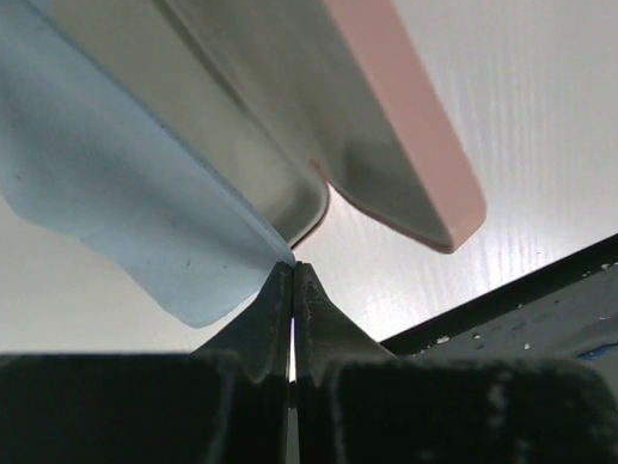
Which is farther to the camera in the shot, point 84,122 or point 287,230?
point 287,230

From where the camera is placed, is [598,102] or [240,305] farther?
[598,102]

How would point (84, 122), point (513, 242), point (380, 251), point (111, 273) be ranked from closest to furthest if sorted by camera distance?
1. point (84, 122)
2. point (111, 273)
3. point (380, 251)
4. point (513, 242)

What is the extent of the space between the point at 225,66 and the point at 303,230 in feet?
0.24

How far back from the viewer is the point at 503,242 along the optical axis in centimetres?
23.5

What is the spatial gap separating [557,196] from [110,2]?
0.21m

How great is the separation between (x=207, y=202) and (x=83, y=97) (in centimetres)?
4.9

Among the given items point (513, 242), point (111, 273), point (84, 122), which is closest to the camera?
point (84, 122)

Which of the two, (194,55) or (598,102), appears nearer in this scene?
(194,55)

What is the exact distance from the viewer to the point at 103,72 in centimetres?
14.2

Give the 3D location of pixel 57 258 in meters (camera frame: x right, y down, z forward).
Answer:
(-0.093, 0.010, 0.170)

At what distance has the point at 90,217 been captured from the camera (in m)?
0.15

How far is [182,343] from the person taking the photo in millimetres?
201

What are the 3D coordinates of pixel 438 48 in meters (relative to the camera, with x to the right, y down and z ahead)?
(0.052, -0.073, 0.185)

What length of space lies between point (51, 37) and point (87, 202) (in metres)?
0.05

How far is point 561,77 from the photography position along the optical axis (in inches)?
8.17

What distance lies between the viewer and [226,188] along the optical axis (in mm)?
154

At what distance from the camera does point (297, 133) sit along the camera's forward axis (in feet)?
0.58

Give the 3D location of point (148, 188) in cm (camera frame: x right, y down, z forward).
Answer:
(-5.3, -1.4, 15.2)

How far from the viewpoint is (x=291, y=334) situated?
0.10m

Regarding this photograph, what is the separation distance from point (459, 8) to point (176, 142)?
122mm

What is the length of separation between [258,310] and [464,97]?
142mm

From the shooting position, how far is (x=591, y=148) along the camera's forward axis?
22.9cm
